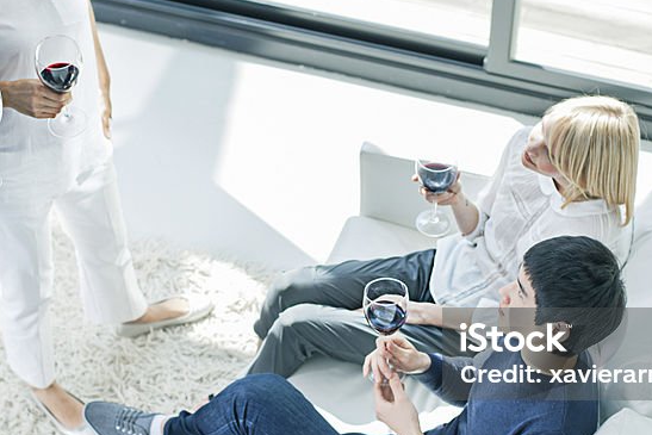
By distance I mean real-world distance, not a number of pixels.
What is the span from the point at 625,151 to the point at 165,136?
6.26ft

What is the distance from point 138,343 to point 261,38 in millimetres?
1469

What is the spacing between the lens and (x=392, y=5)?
14.1ft

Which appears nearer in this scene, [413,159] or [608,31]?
[413,159]

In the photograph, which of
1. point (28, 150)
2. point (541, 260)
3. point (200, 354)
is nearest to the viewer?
point (541, 260)

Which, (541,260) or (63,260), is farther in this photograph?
(63,260)

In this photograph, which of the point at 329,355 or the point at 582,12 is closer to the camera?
the point at 329,355

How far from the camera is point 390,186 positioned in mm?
3178

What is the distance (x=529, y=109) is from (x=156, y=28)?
139 cm

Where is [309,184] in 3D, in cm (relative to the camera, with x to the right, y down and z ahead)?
(-5, -10, 395)

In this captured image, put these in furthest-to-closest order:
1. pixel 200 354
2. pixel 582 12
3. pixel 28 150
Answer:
pixel 582 12, pixel 200 354, pixel 28 150

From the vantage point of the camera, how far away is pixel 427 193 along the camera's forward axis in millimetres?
2782

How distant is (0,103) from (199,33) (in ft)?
6.95

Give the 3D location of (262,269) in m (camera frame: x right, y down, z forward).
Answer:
(-0.18, 0.15, 3.60)

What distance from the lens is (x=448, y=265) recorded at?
288 centimetres

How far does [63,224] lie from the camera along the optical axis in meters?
3.11

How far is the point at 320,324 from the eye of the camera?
278 centimetres

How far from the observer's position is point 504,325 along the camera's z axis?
229cm

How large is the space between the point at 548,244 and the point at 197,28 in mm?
2584

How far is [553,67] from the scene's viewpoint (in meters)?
4.16

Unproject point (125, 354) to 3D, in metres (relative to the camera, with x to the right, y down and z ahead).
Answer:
(-0.53, 0.37, 3.35)

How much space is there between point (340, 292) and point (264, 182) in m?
1.06

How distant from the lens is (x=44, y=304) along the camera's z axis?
9.79 feet
